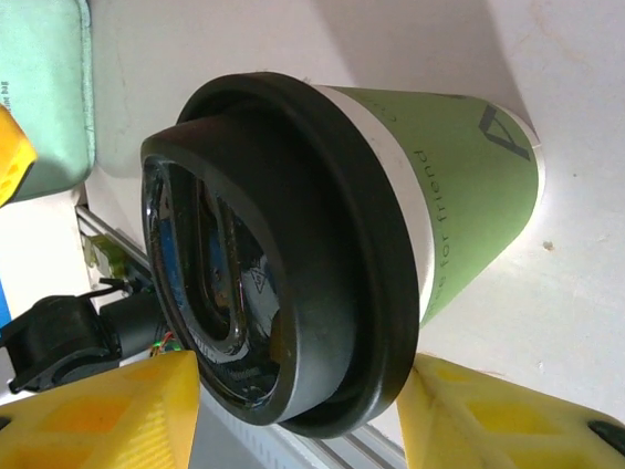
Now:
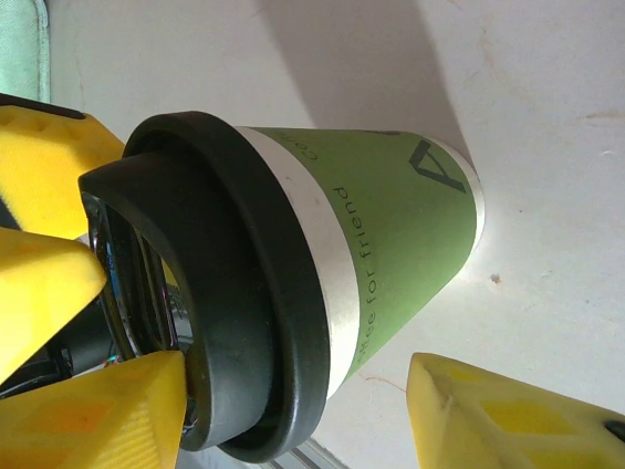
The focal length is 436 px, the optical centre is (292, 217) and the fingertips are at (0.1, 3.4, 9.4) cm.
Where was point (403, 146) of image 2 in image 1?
[471, 111]
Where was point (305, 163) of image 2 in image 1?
[387, 124]
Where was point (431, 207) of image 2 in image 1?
[500, 173]
